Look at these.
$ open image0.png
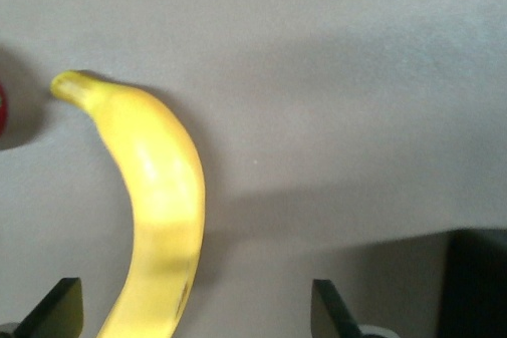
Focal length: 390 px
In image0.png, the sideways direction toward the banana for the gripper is left.
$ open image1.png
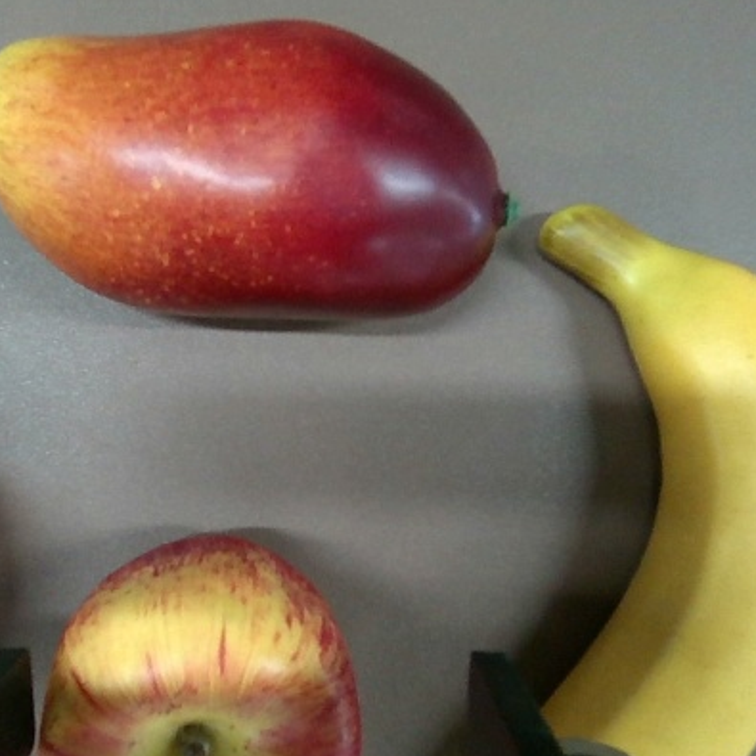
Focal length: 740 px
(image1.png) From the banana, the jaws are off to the left as seen in the photo.
